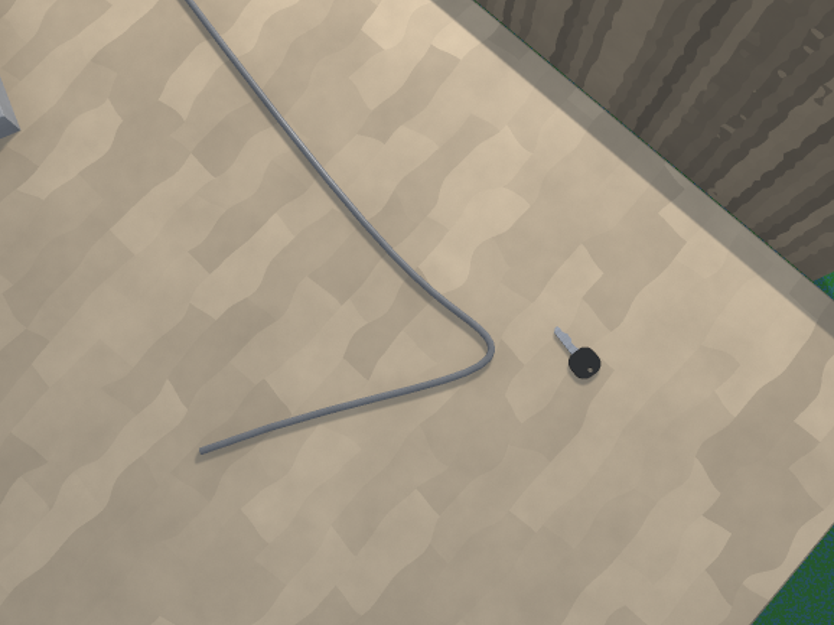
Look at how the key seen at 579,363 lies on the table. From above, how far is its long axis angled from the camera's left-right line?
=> about 53°
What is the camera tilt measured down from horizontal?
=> about 81°
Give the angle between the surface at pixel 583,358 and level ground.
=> about 0°
